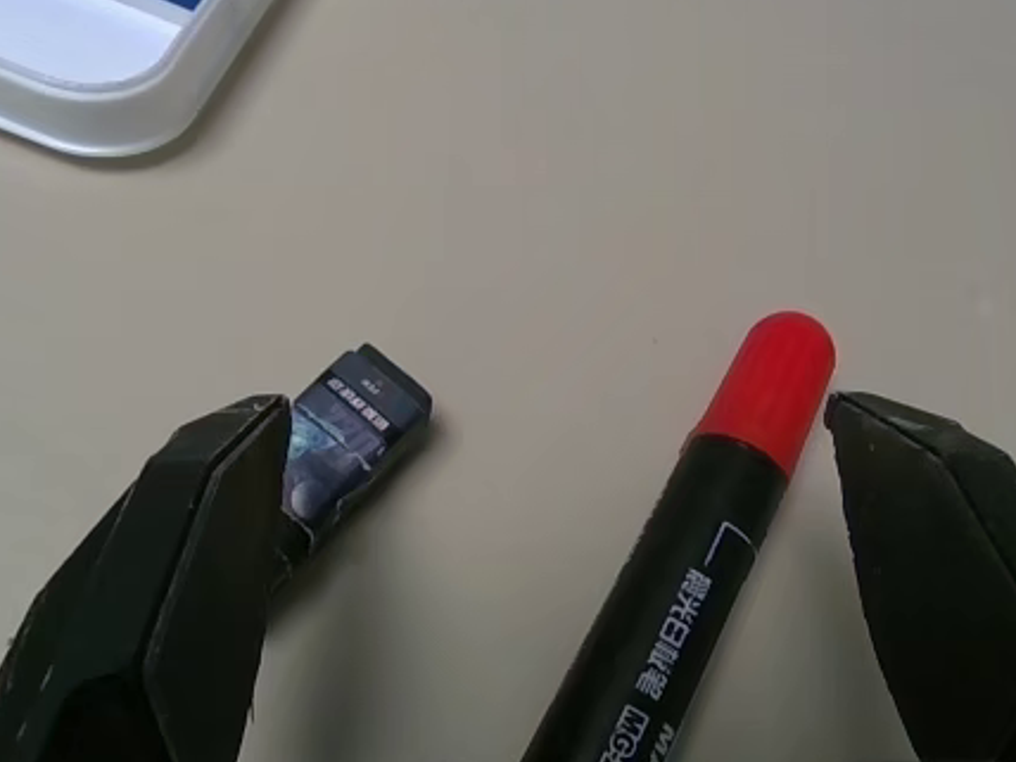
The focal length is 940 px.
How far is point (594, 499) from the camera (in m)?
0.162
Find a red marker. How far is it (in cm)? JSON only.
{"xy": [680, 568], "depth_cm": 13.4}
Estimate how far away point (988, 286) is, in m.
0.189
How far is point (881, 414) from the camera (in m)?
0.113
